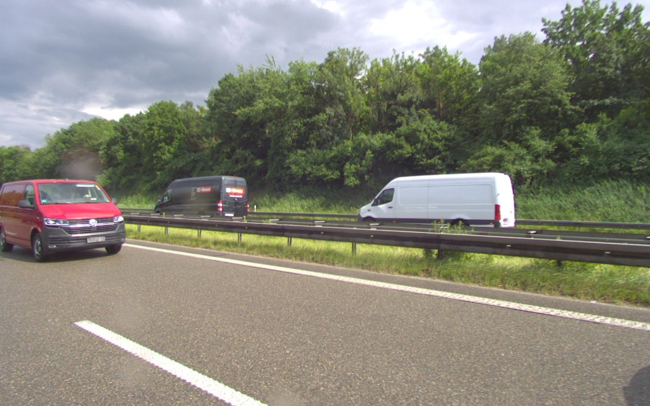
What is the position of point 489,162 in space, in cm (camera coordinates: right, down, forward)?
(1275, -306, 3292)

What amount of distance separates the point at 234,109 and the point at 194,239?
135 ft

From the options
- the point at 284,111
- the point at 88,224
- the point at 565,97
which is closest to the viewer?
the point at 88,224

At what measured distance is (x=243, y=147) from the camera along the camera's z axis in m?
54.2

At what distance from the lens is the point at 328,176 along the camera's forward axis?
42797 mm

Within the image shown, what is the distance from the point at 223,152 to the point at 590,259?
57.7 meters

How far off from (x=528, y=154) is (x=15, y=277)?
3470 cm

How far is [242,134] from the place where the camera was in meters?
53.4

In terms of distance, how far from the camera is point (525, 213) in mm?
15472

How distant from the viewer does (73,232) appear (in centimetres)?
1049

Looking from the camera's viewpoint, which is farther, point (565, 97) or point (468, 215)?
point (565, 97)

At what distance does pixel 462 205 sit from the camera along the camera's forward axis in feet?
55.4

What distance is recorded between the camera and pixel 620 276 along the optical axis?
21.1 feet

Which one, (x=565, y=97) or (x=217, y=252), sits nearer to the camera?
(x=217, y=252)

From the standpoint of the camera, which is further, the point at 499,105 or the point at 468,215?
the point at 499,105

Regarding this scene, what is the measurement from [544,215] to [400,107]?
1162 inches

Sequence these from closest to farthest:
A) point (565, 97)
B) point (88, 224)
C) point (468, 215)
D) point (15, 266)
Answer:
point (15, 266)
point (88, 224)
point (468, 215)
point (565, 97)

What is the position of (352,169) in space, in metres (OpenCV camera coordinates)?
(2.59, -3.10, 40.01)

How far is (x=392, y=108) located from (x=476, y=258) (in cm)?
3609

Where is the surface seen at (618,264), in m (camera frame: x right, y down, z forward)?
(4.08, 0.82, 6.00)

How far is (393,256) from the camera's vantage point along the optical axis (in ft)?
30.3

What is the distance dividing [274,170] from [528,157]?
26.8m

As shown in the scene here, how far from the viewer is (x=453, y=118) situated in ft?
144
